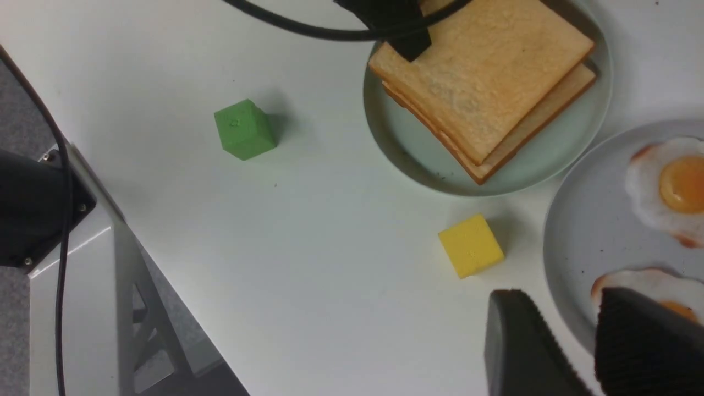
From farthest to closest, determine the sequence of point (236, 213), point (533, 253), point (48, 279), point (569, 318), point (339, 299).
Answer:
point (48, 279) > point (236, 213) > point (339, 299) > point (533, 253) > point (569, 318)

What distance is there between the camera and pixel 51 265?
0.48 meters

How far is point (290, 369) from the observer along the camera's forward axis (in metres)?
0.40

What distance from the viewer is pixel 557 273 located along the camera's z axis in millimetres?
355

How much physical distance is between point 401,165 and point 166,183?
22.7 centimetres

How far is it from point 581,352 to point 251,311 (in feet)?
0.84

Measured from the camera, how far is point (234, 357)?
0.42 m

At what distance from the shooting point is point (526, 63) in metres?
0.35

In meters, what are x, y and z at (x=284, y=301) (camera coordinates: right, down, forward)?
(-0.065, 0.078, 0.415)

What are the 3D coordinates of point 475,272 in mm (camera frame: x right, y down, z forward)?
(80, 46, 355)

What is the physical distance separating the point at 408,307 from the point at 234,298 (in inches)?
5.95

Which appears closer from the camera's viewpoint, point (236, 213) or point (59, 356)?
point (236, 213)

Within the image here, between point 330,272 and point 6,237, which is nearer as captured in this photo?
point 330,272

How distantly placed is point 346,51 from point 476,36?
124 mm

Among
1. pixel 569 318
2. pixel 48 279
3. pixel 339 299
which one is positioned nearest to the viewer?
pixel 569 318

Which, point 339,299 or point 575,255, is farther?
point 339,299

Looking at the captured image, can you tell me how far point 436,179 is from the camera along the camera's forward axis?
0.40 meters

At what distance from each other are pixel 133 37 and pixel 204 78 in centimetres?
10.3

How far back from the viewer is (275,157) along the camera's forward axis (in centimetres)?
44.3

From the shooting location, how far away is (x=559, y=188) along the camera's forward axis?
353 millimetres

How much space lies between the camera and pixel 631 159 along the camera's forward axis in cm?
35.9

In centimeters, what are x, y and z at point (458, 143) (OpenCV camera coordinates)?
(7.1, -4.7, 36.9)

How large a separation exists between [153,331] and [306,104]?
1.081 ft
